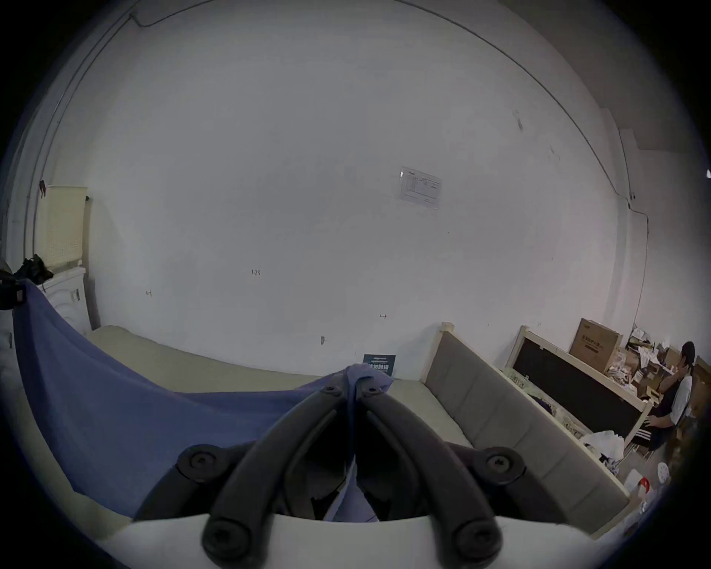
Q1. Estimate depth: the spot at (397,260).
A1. 94.6 centimetres

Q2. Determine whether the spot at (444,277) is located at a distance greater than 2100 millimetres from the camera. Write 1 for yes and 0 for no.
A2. 0

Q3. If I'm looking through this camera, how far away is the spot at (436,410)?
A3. 78.6 centimetres

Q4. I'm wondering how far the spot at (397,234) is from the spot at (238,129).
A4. 88.7 centimetres

